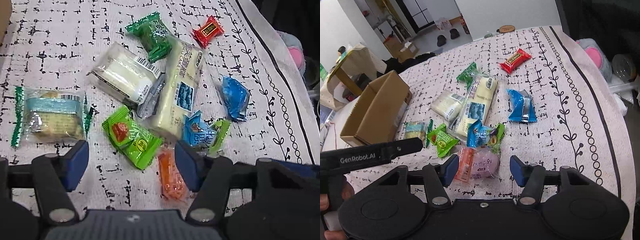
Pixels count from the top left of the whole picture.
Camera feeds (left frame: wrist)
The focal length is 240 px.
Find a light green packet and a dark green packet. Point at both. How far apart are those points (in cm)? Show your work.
Light green packet: at (132, 135), depth ≈ 22.2 cm
Dark green packet: at (155, 34), depth ≈ 29.7 cm
Difference in the image plane ≈ 11.6 cm
Depth difference = 29.7 - 22.2 = 7.5 cm
Total distance = sqrt(difference in the image plane^2 + depth difference^2) = sqrt(11.6^2 + 7.5^2) = 13.8 cm
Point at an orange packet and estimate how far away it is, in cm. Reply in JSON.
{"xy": [170, 179], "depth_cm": 21.4}
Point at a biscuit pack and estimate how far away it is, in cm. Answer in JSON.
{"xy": [52, 118], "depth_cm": 21.5}
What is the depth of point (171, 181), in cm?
21.3
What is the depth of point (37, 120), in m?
0.21
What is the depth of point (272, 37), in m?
0.37
